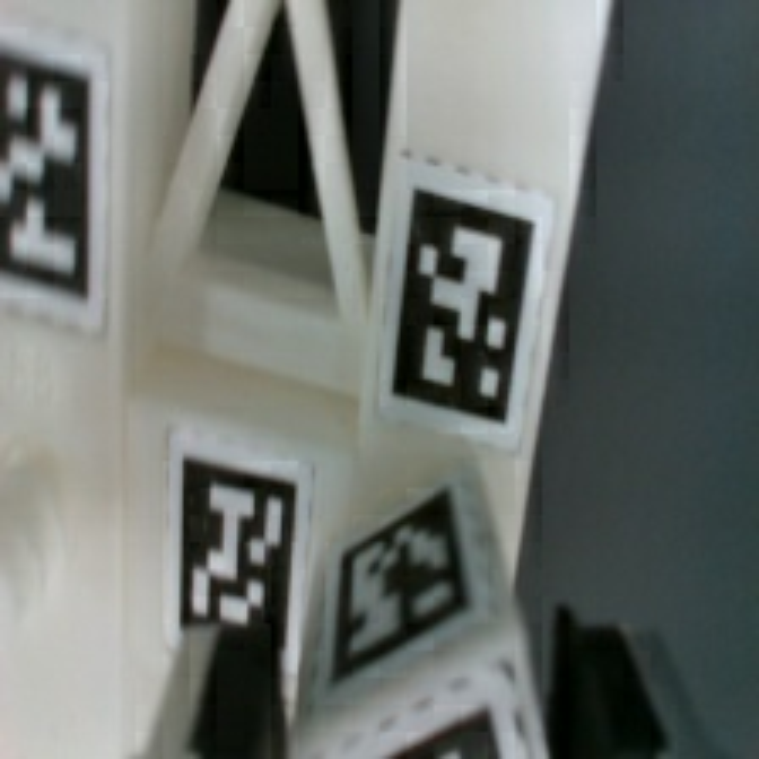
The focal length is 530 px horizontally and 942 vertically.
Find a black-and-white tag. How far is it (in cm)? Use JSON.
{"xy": [465, 269], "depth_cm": 9.5}
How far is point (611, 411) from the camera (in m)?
0.195
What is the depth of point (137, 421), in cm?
10.0
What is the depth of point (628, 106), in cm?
17.5
